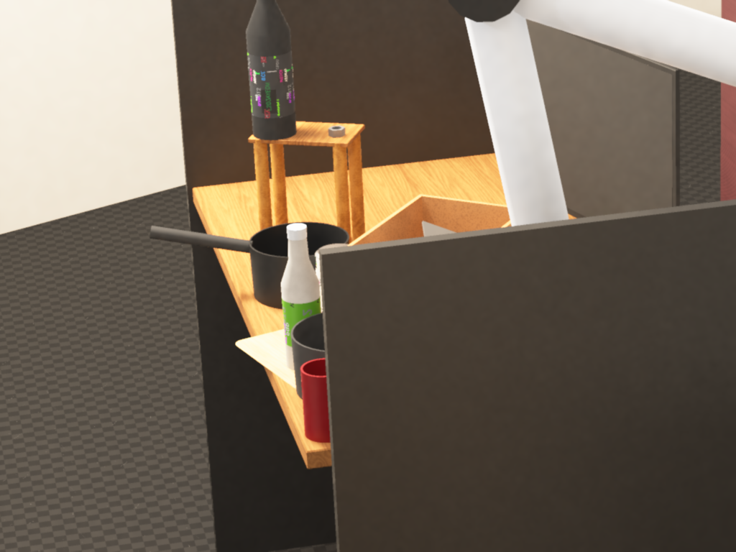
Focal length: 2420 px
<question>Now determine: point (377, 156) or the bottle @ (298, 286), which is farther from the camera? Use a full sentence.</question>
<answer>Of point (377, 156) and the bottle @ (298, 286), the more distant from the viewpoint is point (377, 156).</answer>
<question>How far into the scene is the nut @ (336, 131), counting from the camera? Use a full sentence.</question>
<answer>The nut @ (336, 131) has a depth from the camera of 4.17 m.</answer>
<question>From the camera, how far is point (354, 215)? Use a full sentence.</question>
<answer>The scene depth at point (354, 215) is 4.28 m.</answer>
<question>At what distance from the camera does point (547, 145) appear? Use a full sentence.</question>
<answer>Point (547, 145) lies at roughly 3.40 m from the camera.</answer>
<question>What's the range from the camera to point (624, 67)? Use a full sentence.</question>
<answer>The distance from the camera to point (624, 67) is 3.90 m.</answer>
